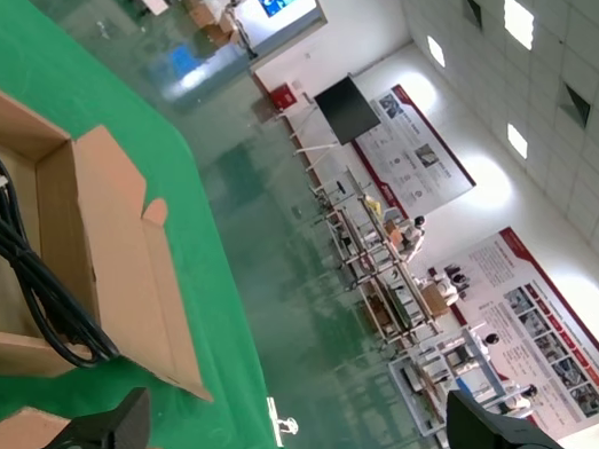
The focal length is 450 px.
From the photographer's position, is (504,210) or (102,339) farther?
(504,210)

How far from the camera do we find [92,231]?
423mm

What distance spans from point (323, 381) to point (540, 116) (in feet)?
9.421

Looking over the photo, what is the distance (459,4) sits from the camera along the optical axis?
4.021 meters

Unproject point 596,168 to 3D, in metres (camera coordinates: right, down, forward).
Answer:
(2.251, -0.423, 3.446)

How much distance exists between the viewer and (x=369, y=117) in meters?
4.675

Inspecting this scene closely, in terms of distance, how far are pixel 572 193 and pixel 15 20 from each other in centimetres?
425.2

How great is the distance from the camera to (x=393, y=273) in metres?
3.783

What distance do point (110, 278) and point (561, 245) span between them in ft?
14.411

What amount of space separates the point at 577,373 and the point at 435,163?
223.2 cm

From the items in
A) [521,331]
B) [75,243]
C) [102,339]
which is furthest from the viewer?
[521,331]

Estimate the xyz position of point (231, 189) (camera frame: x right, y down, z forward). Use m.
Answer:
(-0.449, -0.232, 2.962)

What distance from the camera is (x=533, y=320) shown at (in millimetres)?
3681

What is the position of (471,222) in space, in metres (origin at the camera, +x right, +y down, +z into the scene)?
(1.632, -0.017, 4.318)

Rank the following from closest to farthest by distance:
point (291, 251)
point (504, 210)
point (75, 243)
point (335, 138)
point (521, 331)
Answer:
point (75, 243), point (291, 251), point (521, 331), point (504, 210), point (335, 138)

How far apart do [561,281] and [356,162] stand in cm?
221.0

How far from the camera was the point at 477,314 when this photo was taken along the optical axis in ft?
12.583

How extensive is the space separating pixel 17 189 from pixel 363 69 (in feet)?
17.125

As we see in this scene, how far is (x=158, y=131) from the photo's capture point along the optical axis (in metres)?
0.840

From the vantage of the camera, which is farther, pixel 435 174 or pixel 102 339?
pixel 435 174

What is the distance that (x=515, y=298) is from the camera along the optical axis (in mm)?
3800

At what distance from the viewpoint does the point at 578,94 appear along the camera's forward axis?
322.0cm
